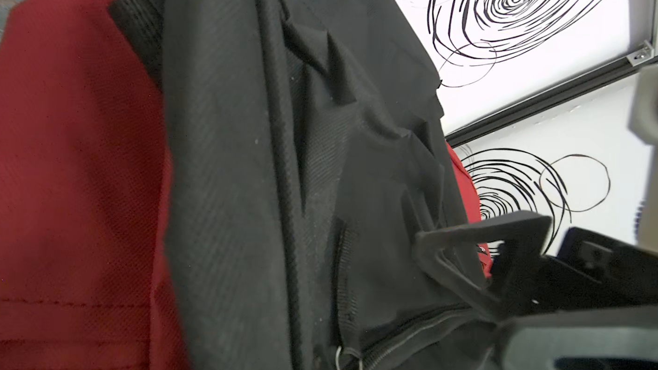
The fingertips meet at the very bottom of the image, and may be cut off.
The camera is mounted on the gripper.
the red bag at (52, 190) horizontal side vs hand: Left
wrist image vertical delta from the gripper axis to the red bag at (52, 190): 1.6 in up
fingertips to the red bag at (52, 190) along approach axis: 1.0 in
